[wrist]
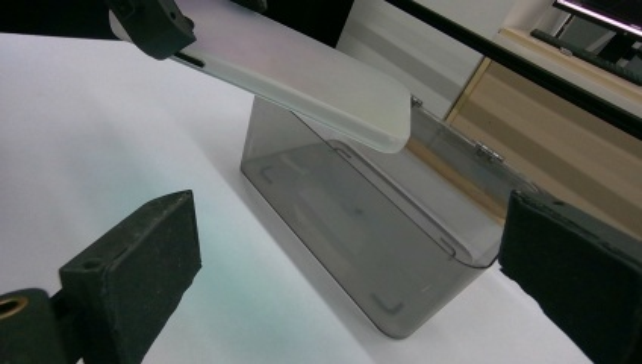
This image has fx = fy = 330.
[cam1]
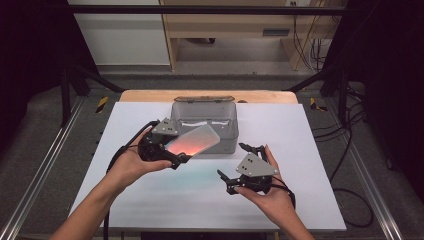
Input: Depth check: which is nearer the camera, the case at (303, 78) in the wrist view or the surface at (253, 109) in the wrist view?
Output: case at (303, 78) in the wrist view
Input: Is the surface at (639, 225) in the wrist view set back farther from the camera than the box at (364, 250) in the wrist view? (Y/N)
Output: Y
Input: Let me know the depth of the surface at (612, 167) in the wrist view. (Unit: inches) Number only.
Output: 43.6
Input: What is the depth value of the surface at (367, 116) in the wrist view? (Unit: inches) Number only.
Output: 5.9
